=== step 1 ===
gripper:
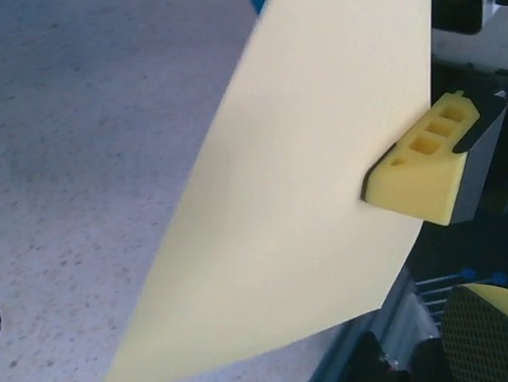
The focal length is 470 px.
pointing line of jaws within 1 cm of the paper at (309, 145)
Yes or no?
No.

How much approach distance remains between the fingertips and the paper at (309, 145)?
Roughly 6.2 cm.

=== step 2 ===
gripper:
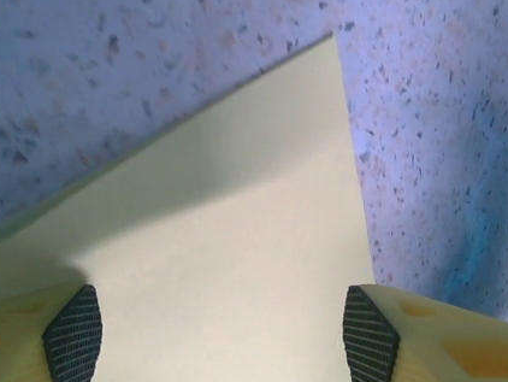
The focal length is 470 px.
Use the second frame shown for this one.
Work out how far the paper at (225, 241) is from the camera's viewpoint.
Looks like 11.2 cm.

